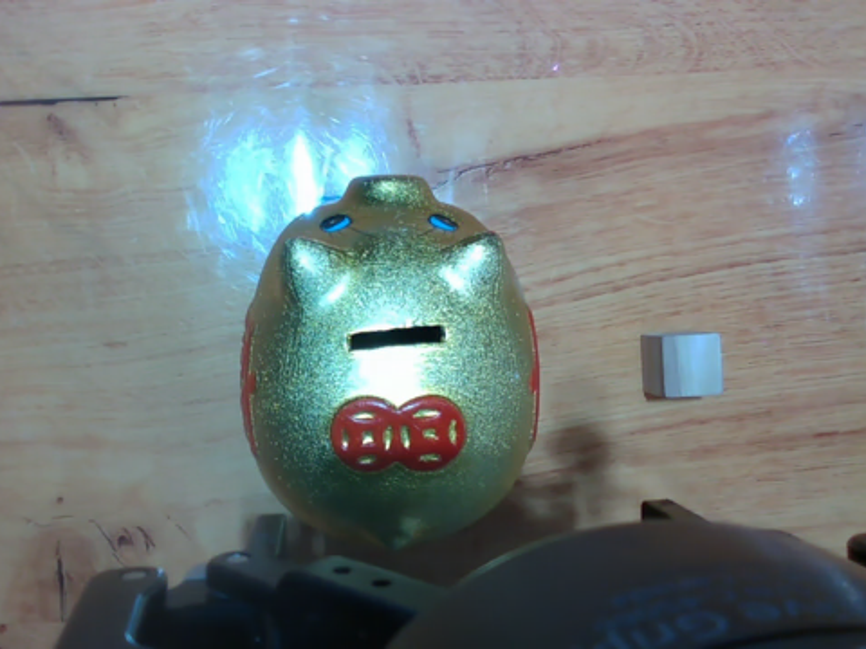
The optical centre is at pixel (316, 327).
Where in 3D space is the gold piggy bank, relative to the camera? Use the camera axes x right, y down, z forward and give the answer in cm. (2.8, 0.8, 30.8)
